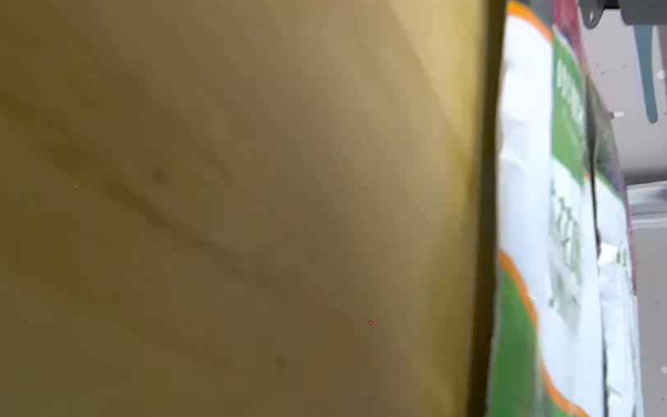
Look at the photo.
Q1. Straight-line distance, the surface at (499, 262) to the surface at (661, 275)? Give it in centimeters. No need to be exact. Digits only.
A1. 66

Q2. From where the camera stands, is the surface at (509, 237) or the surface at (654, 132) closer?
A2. surface at (509, 237)

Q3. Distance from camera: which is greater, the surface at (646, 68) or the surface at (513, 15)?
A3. surface at (646, 68)

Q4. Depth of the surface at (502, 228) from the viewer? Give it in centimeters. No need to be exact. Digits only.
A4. 10

